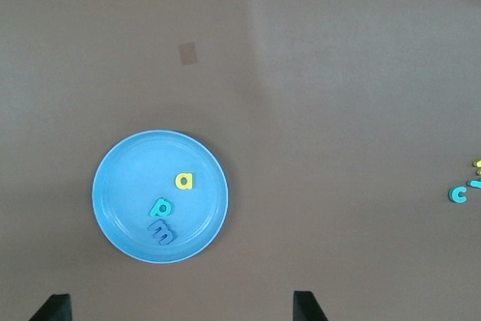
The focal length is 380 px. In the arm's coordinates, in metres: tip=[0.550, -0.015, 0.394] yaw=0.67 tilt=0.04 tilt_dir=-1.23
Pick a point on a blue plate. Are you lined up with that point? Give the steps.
Blue plate: pixel (158, 216)
Where the gripper would land: (204, 166)
Offset right in the picture ~ -0.071 m
Offset up in the picture ~ -0.075 m
Picture right, in the arm's axes = (cos(yaw), sin(yaw)) = (cos(0.67), sin(0.67)) = (0.784, 0.621)
Picture up, in the arm's axes = (-sin(yaw), cos(yaw)) = (-0.621, 0.784)
Move = offset right * picture right + offset up * picture up = -0.071 * (0.784, 0.621) + (-0.075) * (-0.621, 0.784) = (-0.009, -0.103) m
Goal = tip + move = (0.550, -0.015) + (-0.009, -0.103) = (0.541, -0.118) m
Length of the move = sqrt((-0.009)**2 + (-0.103)**2) = 0.103 m
Lined up (within 0.02 m)? 0.103 >= 0.02, so no
